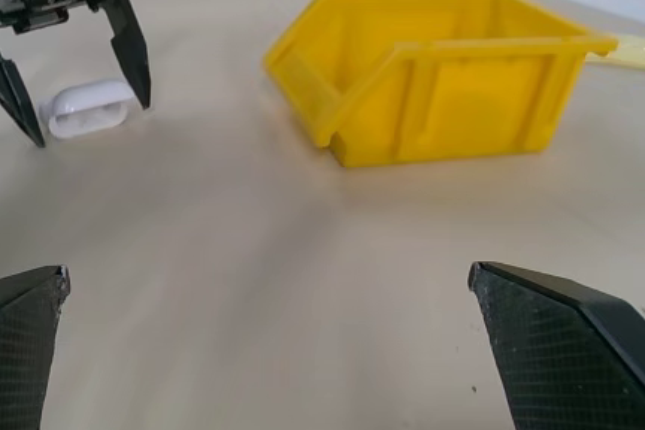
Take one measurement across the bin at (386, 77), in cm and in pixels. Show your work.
Actual size ≈ 18.9 cm
Endpoints: (274, 79), (577, 75)
Size in pixels = √((577 − 274)² + (79 − 75)²) = 303 px
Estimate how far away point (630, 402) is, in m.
0.063
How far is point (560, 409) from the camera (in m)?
0.076
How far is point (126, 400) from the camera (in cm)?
22.4
